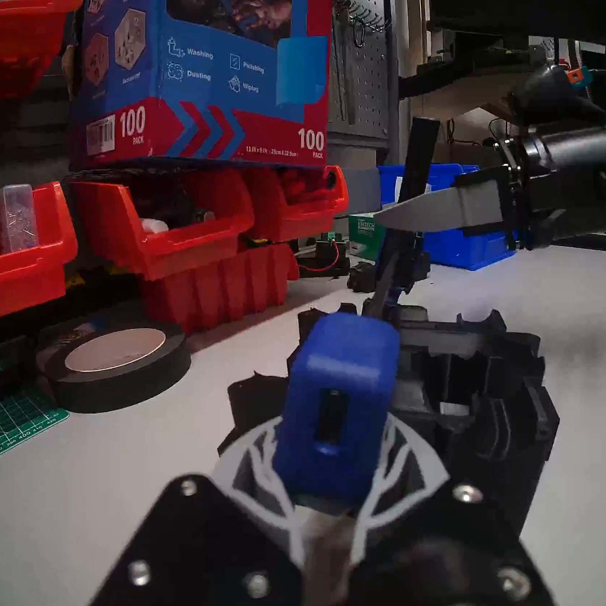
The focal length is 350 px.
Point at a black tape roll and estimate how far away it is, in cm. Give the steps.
Pixel: (112, 369)
Edges: (51, 386), (187, 346)
Size in pixels = √((187 − 51)² + (386 − 346)²) = 142 px
Actual size ≈ 10.0 cm
Depth = focal length × actual size ÷ size in pixels = 350 × 10.0 ÷ 142 = 24.6 cm
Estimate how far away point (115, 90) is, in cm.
21.6
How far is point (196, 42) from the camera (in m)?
0.201
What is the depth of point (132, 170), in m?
0.272
